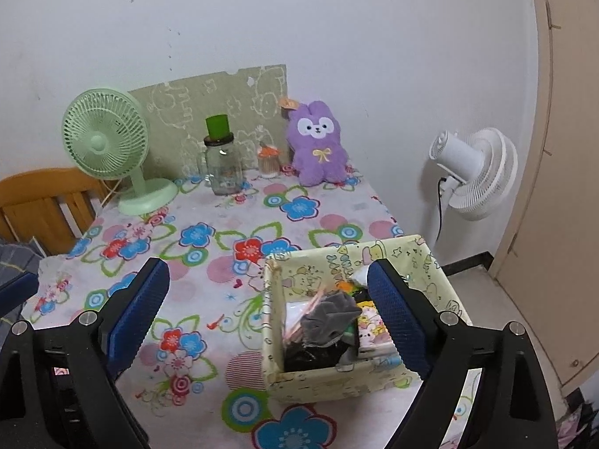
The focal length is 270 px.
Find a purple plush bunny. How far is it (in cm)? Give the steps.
Position in the image: (316, 143)
Opposite edges: (291, 149), (340, 139)
Size in pixels = sqrt((340 - 291)**2 + (149 - 139)**2) = 50 px
Real size ~ 12.5 cm
Depth = focal length * real size / size in pixels = 270 * 12.5 / 50 = 67.5 cm
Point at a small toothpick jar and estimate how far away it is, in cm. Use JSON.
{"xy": [268, 161], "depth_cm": 68.3}
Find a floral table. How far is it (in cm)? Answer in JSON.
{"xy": [226, 220], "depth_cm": 55.6}
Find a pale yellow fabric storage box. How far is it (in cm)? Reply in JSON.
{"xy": [437, 268], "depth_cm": 24.5}
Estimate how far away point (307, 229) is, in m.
0.50
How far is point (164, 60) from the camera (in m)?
0.62
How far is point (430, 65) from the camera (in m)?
0.65
